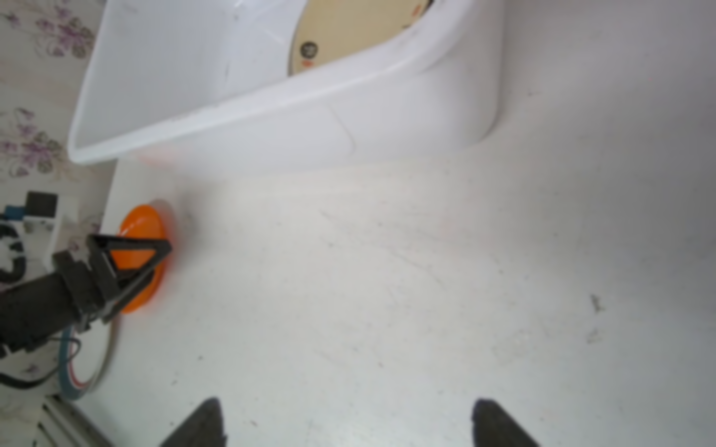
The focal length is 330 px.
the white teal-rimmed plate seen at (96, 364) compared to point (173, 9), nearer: point (173, 9)
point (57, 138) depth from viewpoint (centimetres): 59.7
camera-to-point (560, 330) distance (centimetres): 21.1
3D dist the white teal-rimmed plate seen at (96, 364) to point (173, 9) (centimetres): 49.4
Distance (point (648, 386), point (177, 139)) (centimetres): 31.1
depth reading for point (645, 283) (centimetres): 19.6
